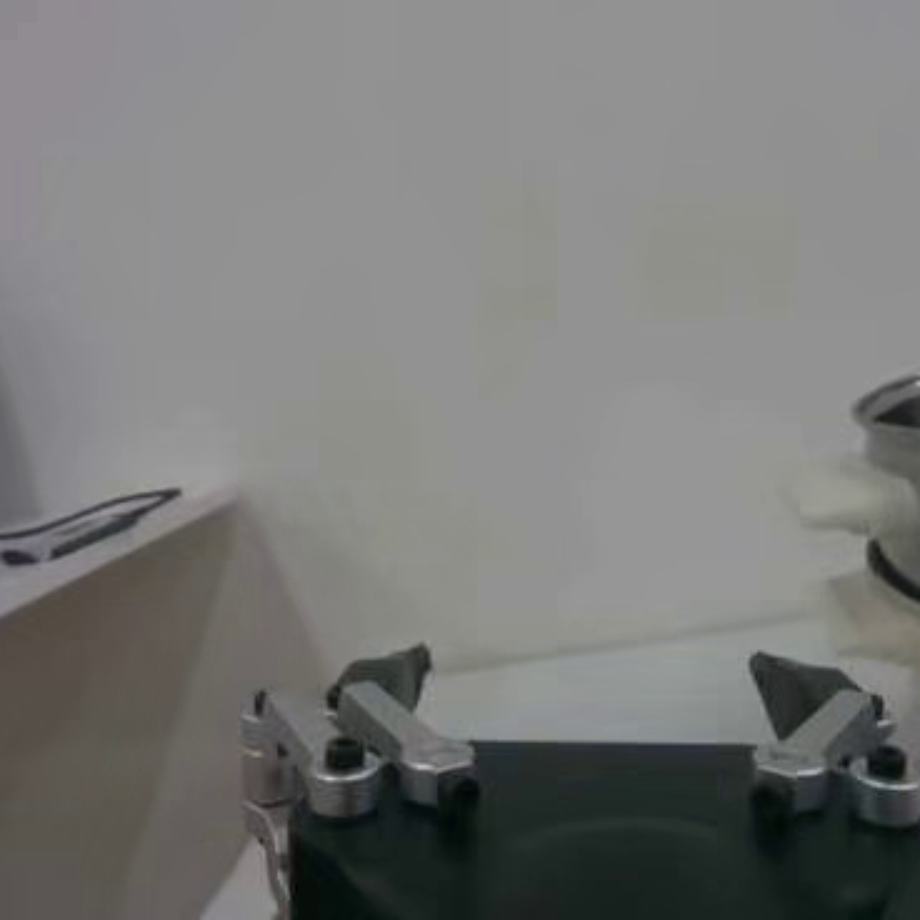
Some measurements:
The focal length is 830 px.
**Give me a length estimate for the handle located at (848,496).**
Approximately 5 cm.

